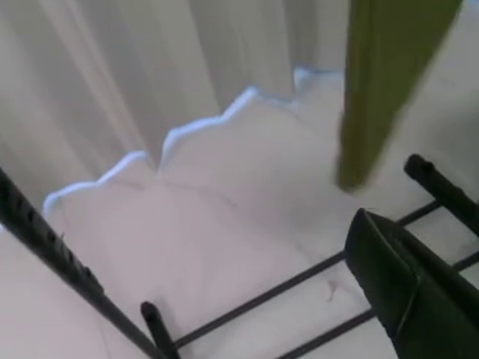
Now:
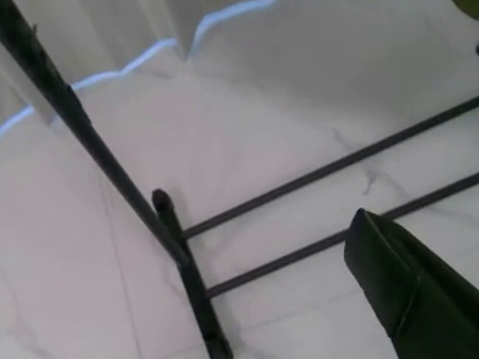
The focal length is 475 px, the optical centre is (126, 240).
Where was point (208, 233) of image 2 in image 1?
[196, 342]
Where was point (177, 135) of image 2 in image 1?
[157, 245]
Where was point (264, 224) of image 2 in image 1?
[246, 332]
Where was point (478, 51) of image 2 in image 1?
[405, 170]
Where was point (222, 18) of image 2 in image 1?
[186, 132]
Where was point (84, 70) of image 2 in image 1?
[63, 181]
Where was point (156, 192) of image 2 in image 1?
[144, 304]
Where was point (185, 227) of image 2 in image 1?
[174, 338]
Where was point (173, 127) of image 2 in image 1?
[152, 237]
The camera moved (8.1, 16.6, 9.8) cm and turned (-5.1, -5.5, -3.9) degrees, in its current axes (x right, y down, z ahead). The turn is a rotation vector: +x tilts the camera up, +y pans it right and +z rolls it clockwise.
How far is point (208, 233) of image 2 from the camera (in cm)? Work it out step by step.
Same point in image 1: (196, 342)
Lens distortion: small
Without the rotation = (196, 342) rotated by (5.1, 5.5, 3.9) degrees = (236, 306)
Disparity in y = 306 - 233 = 73 px
Pixels from centre = 306 - 240 = 66 px
Depth = (focal length × move down - pixels from centre × move ahead) / disparity = (475 × 16.6 - 66 × 9.8) / 73 = (7885 - 646.8) / 73 = 7238.2 / 73 = 99.2 cm
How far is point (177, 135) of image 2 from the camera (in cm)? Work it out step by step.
Same point in image 1: (157, 245)
Lens distortion: small
Without the rotation = (157, 245) rotated by (5.1, 5.5, 3.9) degrees = (204, 206)
Disparity in y = 206 - 135 = 71 px
Pixels from centre = 206 - 240 = -34 px
Depth = (focal length × move down - pixels from centre × move ahead) / disparity = (475 × 16.6 - (-34) × 9.8) / 71 = (7885 - (-333.2)) / 71 = 8218.2 / 71 = 115.7 cm
